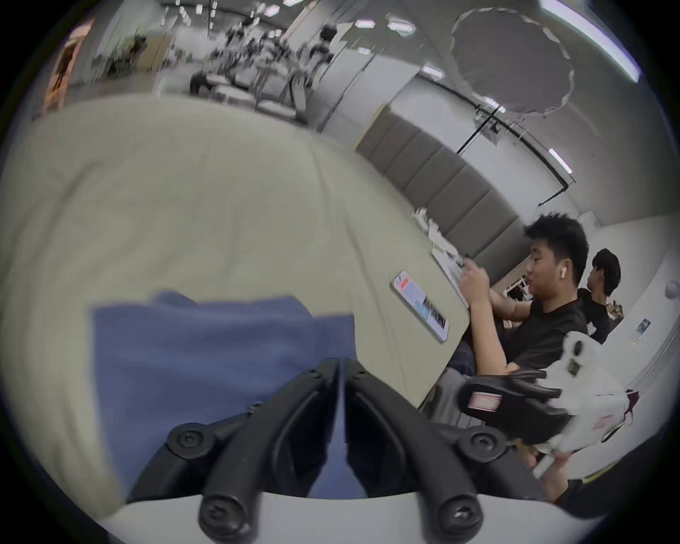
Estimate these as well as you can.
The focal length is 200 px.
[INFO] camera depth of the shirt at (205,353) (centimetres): 11.1
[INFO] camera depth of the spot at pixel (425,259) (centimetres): 54.3
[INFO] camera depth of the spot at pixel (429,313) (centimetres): 35.9
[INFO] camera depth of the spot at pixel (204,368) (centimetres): 10.3
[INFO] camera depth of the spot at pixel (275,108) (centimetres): 171.6
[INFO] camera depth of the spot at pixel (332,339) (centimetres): 18.6
